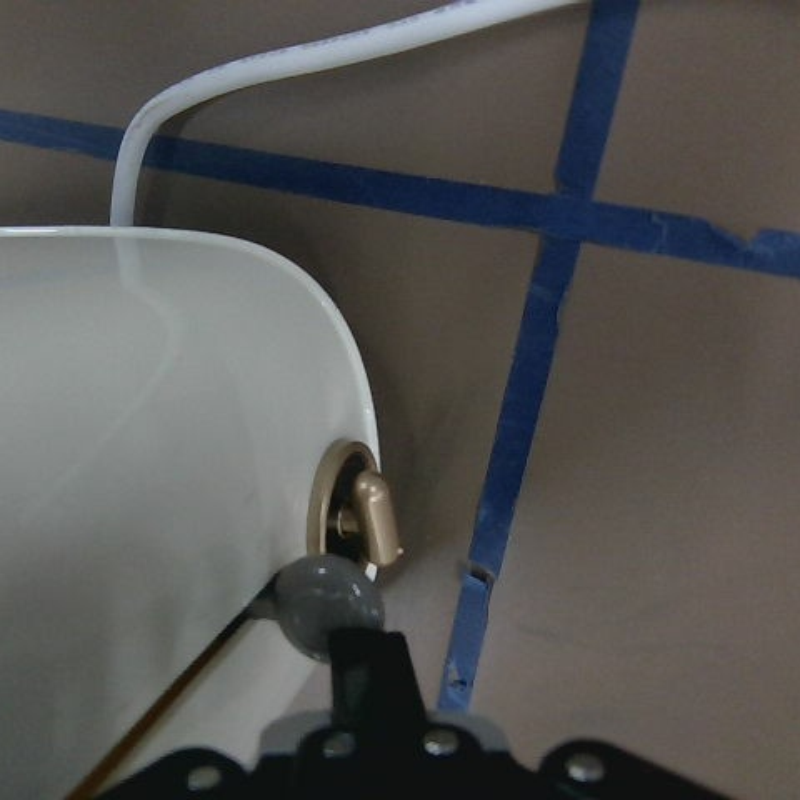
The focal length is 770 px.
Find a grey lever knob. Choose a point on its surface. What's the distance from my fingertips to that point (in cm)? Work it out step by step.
Where the fingertips would meet: pixel (368, 684), depth ≈ 16.0 cm
Grey lever knob: pixel (375, 514), depth ≈ 18.7 cm
Forward = object depth - fingertip depth = 18.7 - 16.0 = 2.7 cm
Right of the fingertips ≈ 0.4 cm
Down from the fingertips ≈ -3.1 cm
Straight-line distance = √(forward² + right² + down²) = √(2.7² + 0.4² + (-3.1)²) = 4.1 cm
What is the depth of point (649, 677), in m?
0.217
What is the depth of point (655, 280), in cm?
18.4
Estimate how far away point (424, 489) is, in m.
0.229
